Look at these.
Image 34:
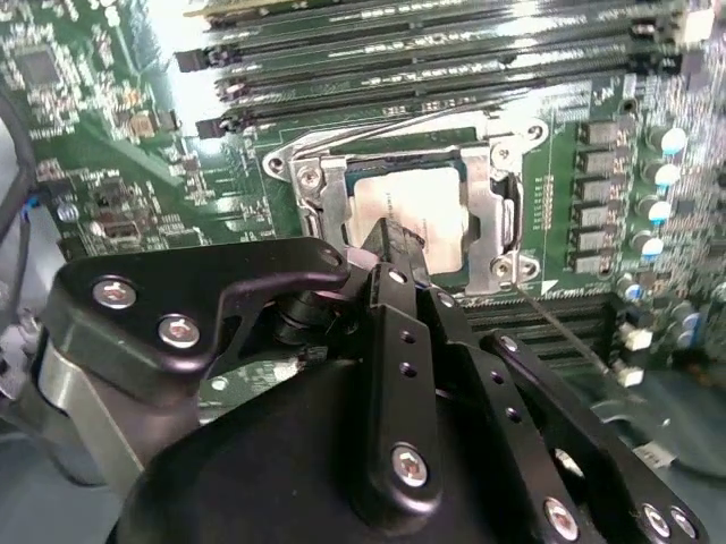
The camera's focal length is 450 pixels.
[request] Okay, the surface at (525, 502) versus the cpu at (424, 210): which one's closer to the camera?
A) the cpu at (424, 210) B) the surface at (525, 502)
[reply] B)
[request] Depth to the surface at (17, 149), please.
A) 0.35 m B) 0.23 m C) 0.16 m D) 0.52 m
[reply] C)
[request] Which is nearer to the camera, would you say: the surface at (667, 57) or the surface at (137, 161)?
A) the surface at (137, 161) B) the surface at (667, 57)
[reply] B)
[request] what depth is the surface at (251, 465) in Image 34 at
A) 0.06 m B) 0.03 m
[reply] A)
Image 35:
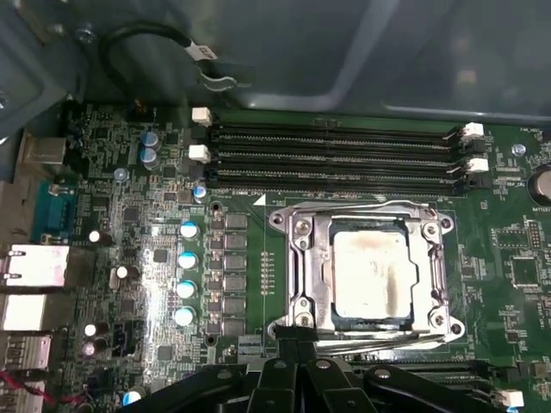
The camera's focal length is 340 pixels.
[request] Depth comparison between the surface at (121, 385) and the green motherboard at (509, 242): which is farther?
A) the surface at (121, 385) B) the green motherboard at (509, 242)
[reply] B)
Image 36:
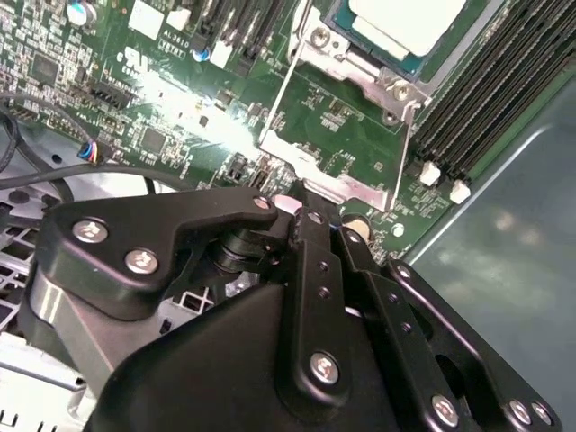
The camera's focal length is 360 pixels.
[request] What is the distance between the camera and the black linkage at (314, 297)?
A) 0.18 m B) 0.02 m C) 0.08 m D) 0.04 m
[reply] C)
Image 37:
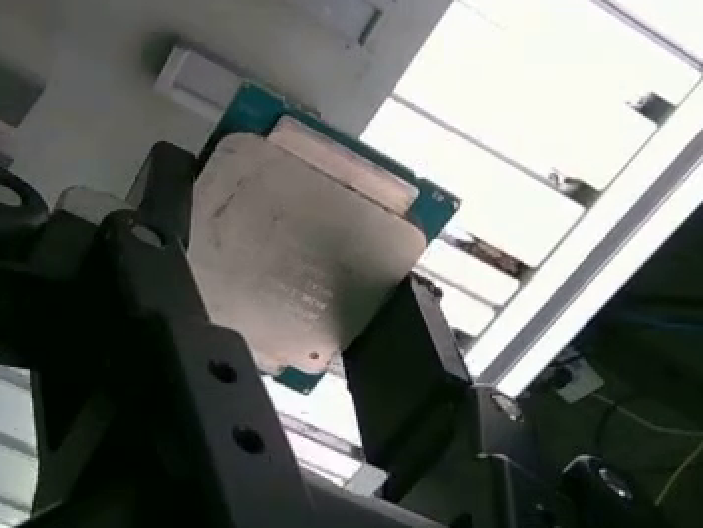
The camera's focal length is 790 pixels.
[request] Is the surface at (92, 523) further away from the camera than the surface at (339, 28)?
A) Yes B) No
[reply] B)
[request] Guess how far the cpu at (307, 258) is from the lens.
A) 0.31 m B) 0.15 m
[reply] B)
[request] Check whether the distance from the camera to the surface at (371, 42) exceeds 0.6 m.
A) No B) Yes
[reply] A)
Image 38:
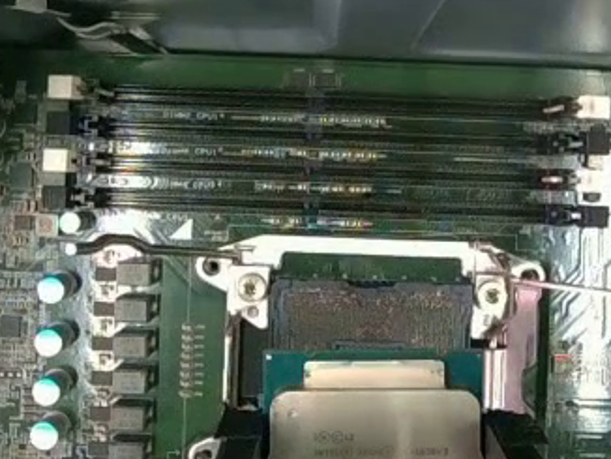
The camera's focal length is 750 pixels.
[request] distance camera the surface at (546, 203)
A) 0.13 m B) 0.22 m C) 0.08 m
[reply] B)
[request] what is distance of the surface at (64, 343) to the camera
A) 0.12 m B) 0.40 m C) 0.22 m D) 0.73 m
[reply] C)
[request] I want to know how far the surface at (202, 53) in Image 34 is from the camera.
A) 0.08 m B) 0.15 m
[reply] B)
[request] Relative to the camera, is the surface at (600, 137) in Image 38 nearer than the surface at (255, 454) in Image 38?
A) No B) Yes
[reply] A)
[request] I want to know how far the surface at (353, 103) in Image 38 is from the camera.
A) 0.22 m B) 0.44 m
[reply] A)
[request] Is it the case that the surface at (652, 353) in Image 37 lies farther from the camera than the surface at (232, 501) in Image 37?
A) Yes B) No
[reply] A)
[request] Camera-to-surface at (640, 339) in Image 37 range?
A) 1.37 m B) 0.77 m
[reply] A)
